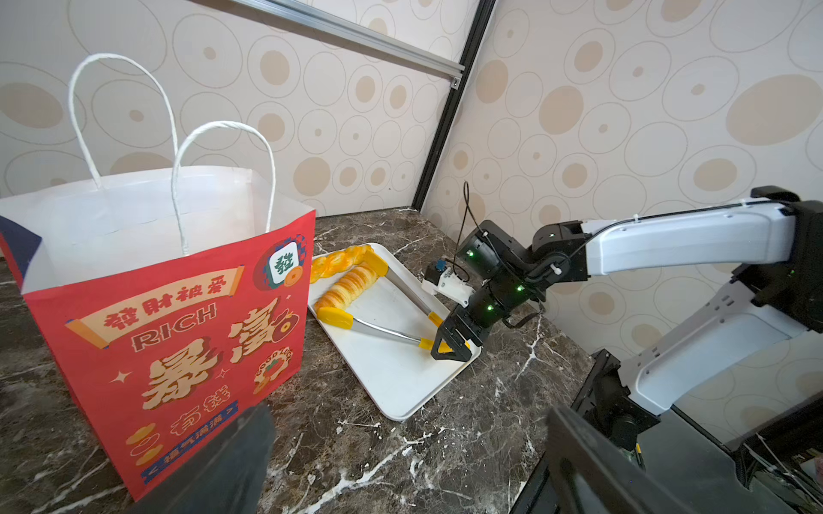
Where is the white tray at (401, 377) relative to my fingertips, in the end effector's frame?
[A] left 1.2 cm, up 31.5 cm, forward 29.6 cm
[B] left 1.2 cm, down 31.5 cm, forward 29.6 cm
B
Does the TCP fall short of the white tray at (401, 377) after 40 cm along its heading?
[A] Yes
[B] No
B
